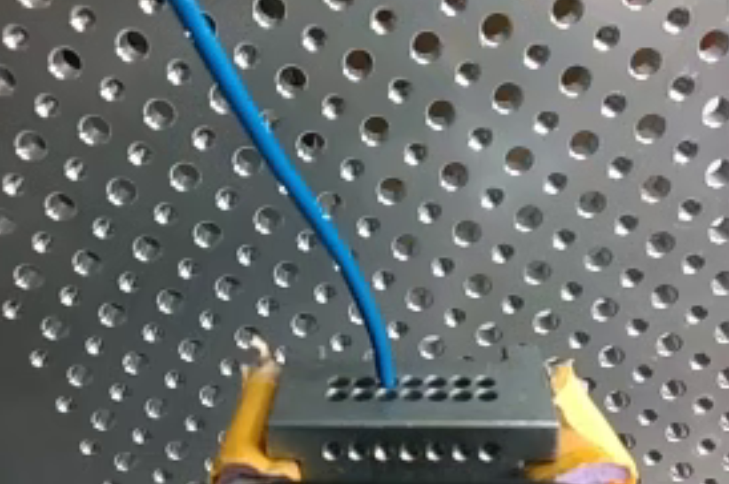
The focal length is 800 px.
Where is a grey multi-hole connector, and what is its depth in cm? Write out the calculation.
Pixel: (464, 424)
Edge pixels: (269, 431), (555, 410)
Apparent span = √((555 - 269)² + (431 - 410)²) = 287 px
Physical span ≈ 4.1 cm
Depth = focal length · physical span / apparent span = 800 · 4.1 / 287 = 11.4 cm
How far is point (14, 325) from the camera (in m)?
0.268
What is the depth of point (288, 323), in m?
0.271
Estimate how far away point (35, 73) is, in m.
0.228
